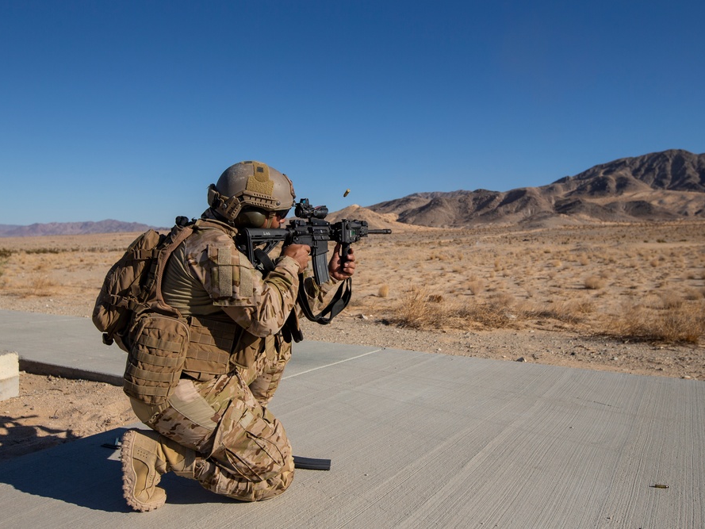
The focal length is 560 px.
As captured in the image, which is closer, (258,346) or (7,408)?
(258,346)

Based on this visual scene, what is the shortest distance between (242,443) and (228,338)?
1.50ft

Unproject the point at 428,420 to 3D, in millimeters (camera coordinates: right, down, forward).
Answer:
(495, 1016, 3611)

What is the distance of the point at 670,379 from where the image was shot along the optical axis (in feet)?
14.8

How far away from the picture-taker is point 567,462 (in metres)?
2.95

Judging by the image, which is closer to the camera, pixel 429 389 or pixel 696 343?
pixel 429 389

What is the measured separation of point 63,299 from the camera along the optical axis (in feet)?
41.2

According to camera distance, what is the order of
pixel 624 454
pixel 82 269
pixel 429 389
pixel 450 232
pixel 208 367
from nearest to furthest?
pixel 208 367, pixel 624 454, pixel 429 389, pixel 82 269, pixel 450 232

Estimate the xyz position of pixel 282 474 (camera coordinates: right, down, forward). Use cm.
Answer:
(-31, 94, 251)

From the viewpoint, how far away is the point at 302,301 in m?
3.07

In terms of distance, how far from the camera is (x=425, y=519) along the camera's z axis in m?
2.42

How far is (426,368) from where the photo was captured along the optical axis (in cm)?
500

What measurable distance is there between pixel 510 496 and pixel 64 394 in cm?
388

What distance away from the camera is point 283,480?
8.27 feet

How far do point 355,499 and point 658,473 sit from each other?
1567 mm

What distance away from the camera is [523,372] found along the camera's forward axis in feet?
15.8

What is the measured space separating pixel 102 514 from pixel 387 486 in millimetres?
1292

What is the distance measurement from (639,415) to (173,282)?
3.12m

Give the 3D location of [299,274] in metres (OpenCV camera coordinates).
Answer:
(-0.27, 0.05, 2.88)

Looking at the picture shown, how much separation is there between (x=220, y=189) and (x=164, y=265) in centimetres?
48

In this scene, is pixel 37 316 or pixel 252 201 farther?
pixel 37 316

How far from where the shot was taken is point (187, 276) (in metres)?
2.36

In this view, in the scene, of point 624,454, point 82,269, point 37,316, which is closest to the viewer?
point 624,454
